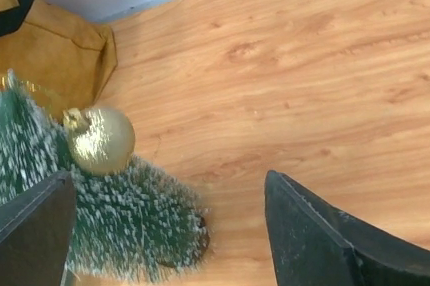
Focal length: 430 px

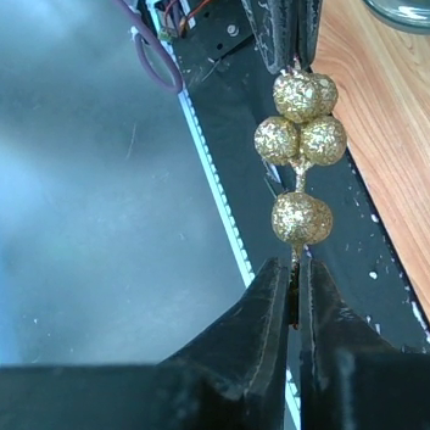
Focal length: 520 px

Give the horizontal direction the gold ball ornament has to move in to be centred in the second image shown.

Left

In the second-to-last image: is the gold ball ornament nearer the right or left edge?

Left

